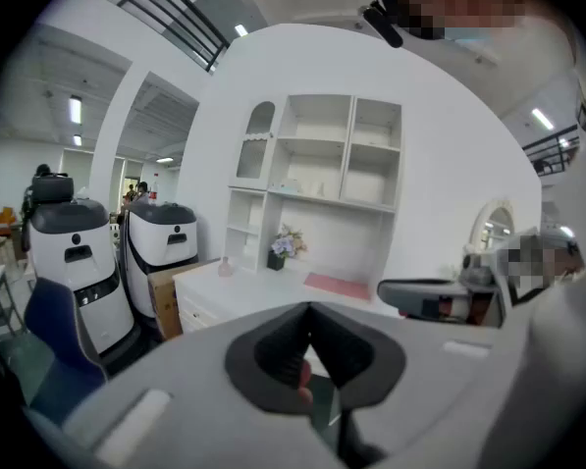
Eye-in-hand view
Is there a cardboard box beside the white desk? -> Yes, a cardboard box stands beside the desk.
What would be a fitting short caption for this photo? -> Gripper facing a white shelving unit
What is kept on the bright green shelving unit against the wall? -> The shelving unit is white, not green, and it holds just a few small items.
Are the camera and the small container at column 225, row 266 less than 2000 mm apart? Write 1 for yes and 0 for no. -> 1
For the table at column 262, row 292 and the flower pot at column 277, row 259, whose distance to the camera is larger? -> The flower pot
How far does the spot at column 272, row 284 lie from the point of view of this shot? In millimetres, please. -> 802 mm
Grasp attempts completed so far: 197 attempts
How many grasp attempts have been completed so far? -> 197 attempts
